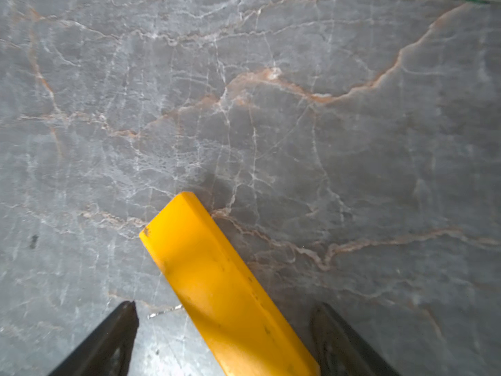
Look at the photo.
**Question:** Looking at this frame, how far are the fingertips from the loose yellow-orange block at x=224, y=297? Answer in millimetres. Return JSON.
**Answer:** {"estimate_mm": 13}

